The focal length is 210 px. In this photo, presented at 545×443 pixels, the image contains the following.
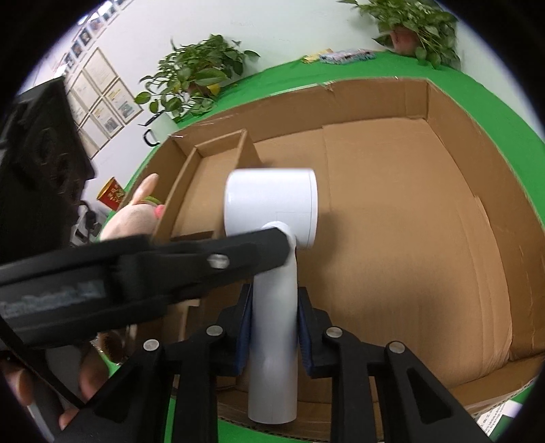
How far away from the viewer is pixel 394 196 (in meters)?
0.18

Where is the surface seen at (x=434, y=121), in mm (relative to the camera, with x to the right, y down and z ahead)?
(226, -160, 197)

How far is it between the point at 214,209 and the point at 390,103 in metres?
0.28

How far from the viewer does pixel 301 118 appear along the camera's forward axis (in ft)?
0.92

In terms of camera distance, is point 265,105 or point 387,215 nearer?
point 387,215

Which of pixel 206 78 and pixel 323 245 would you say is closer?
pixel 323 245

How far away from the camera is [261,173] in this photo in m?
0.13

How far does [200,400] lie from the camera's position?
43 mm

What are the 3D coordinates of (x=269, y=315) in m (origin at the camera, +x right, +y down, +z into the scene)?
(-0.002, 0.039, 0.095)

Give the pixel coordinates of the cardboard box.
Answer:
[443,116]

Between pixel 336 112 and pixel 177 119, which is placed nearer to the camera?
pixel 336 112

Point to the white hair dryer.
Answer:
(273, 211)

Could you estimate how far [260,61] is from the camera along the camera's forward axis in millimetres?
742

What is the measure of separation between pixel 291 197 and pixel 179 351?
0.324 ft

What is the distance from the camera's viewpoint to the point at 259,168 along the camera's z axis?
24.7cm

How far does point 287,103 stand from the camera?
26.3 cm

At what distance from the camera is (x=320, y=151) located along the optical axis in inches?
10.17

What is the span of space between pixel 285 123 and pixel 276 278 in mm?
273

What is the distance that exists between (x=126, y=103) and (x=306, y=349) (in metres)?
1.57
